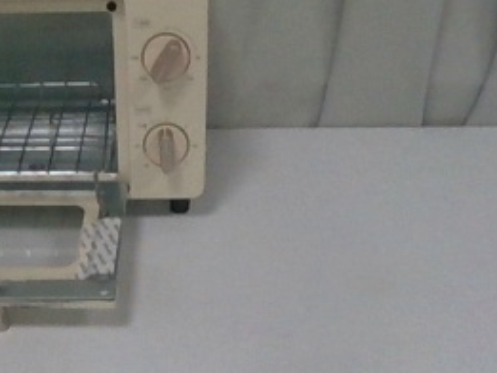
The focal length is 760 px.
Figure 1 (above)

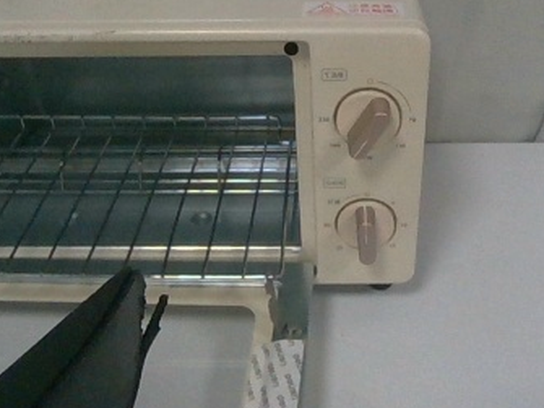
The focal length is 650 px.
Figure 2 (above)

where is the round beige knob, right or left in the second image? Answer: Right.
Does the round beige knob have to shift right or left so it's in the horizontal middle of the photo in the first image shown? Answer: Right.
